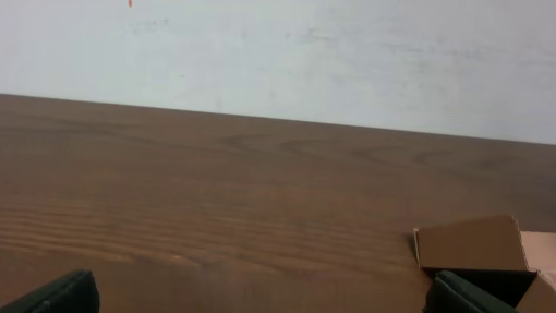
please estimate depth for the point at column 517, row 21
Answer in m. 0.541m.
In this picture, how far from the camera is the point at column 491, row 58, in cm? 56.6cm.
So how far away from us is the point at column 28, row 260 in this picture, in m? 0.293m.
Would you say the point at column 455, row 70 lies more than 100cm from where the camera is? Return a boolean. False
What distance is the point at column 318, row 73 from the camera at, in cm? 57.3cm.
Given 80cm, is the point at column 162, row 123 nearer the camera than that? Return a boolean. True
